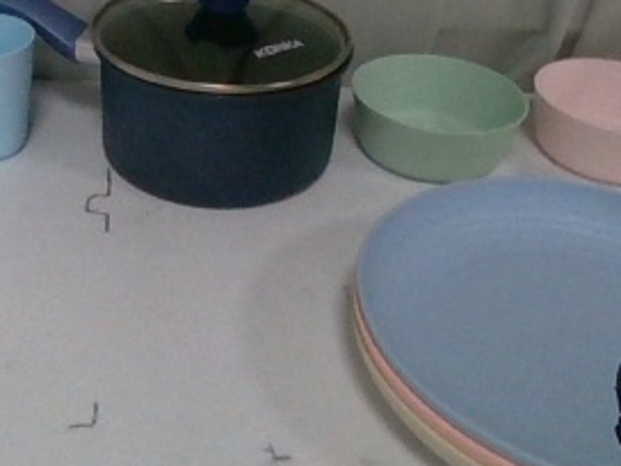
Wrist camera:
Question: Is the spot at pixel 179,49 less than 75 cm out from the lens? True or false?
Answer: True.

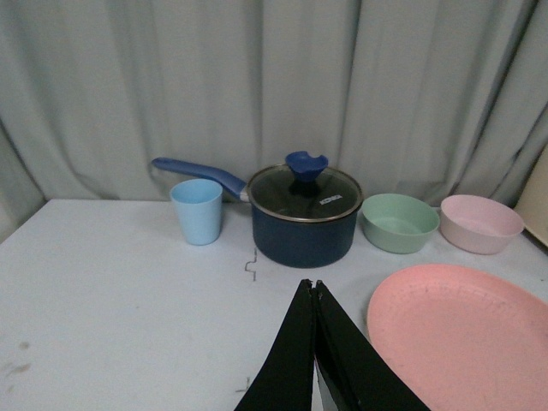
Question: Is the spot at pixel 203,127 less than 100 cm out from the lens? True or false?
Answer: True.

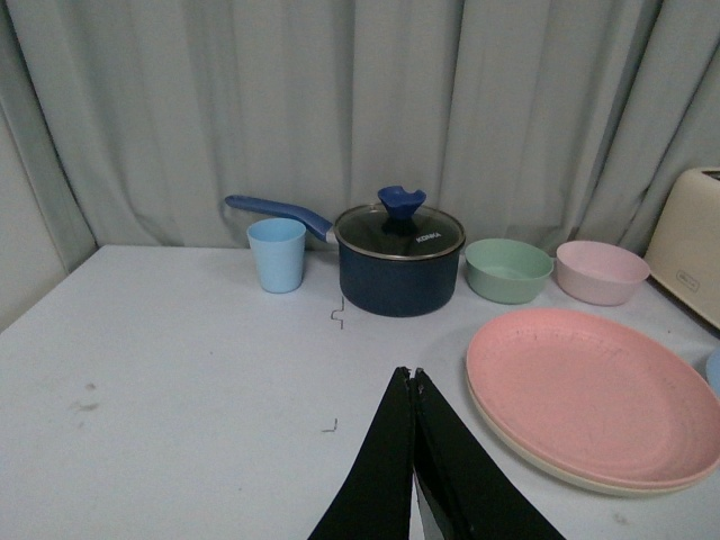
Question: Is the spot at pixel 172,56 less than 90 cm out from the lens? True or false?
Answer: True.

